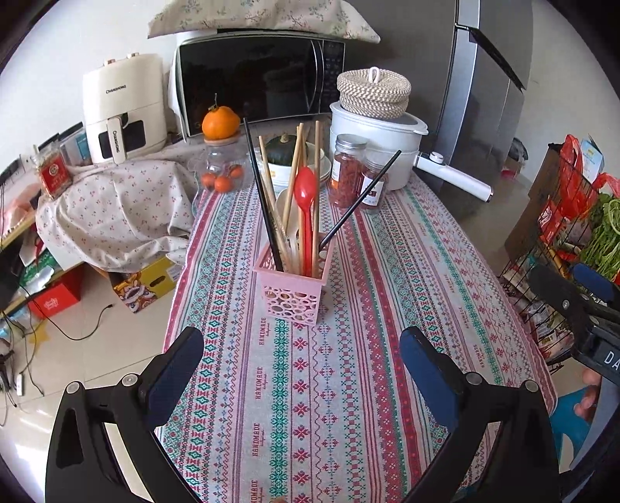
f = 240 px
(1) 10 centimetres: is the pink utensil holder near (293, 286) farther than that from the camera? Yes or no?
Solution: Yes
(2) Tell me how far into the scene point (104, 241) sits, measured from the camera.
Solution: 47.6 centimetres
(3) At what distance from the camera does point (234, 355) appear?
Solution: 27.6 centimetres
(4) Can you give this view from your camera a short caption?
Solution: Utensils in a pink holder on a table
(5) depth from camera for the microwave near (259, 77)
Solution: 45.7 centimetres
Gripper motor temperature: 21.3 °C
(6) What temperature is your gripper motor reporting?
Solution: My gripper motor is reporting 21.3 °C.
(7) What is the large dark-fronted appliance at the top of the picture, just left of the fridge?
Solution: a microwave
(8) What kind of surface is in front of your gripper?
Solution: It is a table covered with a colorful striped and patterned cloth.
